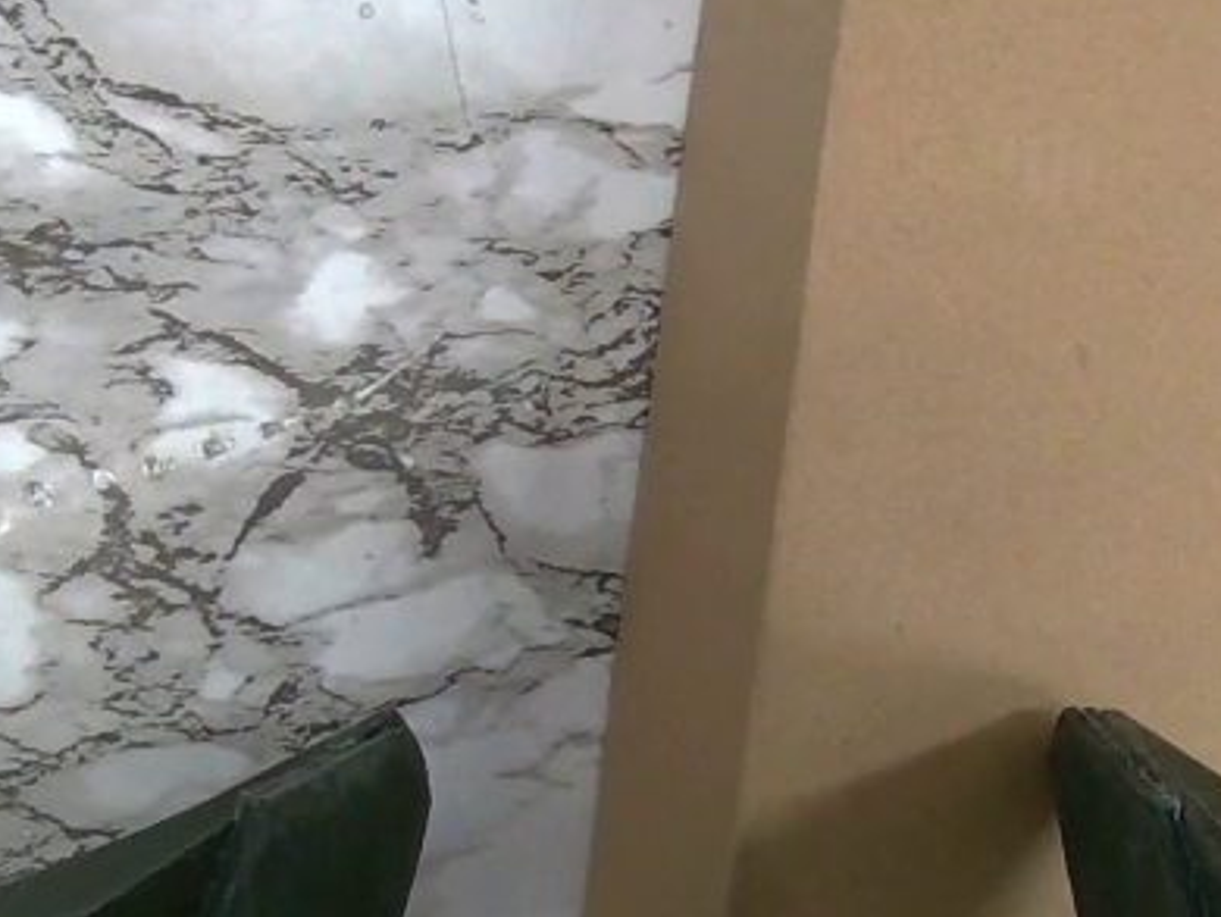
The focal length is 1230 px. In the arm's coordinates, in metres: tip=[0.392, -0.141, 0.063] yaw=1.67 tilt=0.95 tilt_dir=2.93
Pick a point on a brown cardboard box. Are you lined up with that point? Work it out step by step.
Brown cardboard box: at (1219, 320)
Spot straight below the gripper: (737, 738)
Offset right in the image ≈ 0.060 m
Offset up in the image ≈ 0.052 m
Image right, in the arm's axes = (cos(yaw), sin(yaw)) = (cos(1.67), sin(1.67)) = (-0.099, 0.995)
Image up, in the arm's axes = (-sin(yaw), cos(yaw)) = (-0.995, -0.099)
Move = offset right · image right + offset up · image up = 0.060 · (-0.099, 0.995) + 0.052 · (-0.995, -0.099) = (-0.058, 0.055) m
New position = tip + move = (0.392, -0.141) + (-0.058, 0.055) = (0.334, -0.086) m
Length of the move = √((-0.058)² + 0.055²) = 0.080 m
Lined up (within 0.02 m)? 0.080 ≥ 0.02, so no
